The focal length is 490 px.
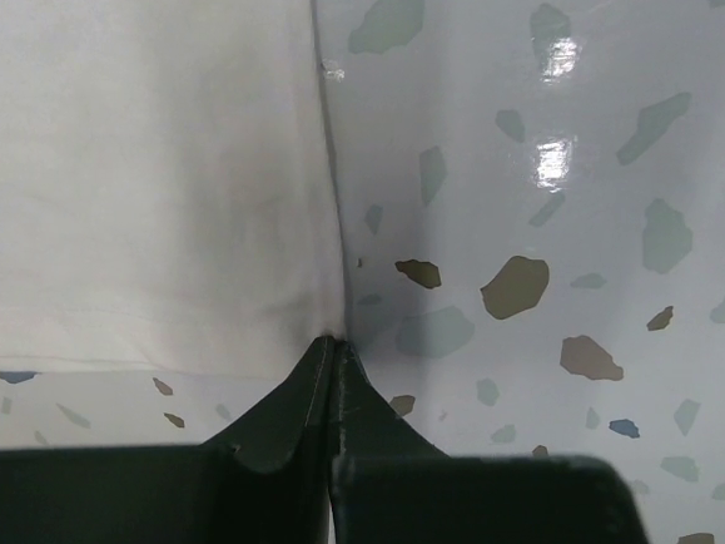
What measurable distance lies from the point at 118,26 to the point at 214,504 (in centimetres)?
11.3

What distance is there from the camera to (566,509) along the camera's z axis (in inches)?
1.23

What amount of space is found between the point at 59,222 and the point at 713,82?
0.553ft

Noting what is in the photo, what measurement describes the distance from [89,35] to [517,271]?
0.120 meters

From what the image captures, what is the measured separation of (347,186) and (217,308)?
0.191 feet

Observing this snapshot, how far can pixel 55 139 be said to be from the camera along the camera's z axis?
4.98 inches

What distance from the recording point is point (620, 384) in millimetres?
146

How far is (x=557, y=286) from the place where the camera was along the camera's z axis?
0.131 m

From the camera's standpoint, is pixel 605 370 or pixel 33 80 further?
pixel 605 370

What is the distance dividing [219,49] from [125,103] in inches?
1.14

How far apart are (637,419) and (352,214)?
111mm

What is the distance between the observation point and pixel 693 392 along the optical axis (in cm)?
14.5

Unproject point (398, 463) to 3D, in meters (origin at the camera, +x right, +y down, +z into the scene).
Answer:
(0.002, 0.013, 0.033)

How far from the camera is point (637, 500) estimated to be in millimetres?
172

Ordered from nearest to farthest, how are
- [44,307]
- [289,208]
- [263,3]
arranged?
[263,3] < [289,208] < [44,307]

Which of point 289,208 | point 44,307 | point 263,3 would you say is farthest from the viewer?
point 44,307

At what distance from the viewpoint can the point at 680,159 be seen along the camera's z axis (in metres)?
0.111

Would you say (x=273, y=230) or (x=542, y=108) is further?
(x=273, y=230)

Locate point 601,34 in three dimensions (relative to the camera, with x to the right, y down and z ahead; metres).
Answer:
(0.049, -0.049, 0.099)

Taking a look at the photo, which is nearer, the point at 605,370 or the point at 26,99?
the point at 26,99

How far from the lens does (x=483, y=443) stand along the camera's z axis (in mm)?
166

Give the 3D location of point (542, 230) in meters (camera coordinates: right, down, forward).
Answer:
(0.046, -0.011, 0.123)

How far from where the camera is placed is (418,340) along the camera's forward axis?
0.481 ft
